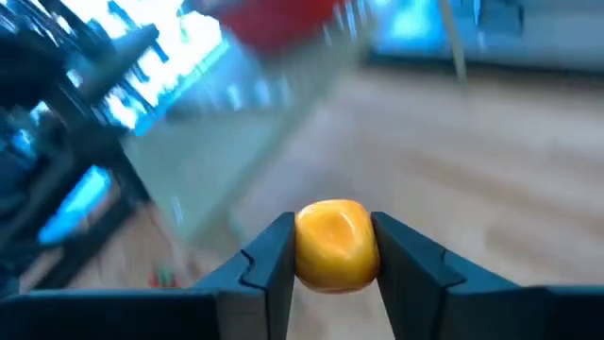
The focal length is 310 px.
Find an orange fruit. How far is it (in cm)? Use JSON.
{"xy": [336, 246], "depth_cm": 8.9}
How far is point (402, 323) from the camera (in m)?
0.08
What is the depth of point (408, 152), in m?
0.34
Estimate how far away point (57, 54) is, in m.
0.32
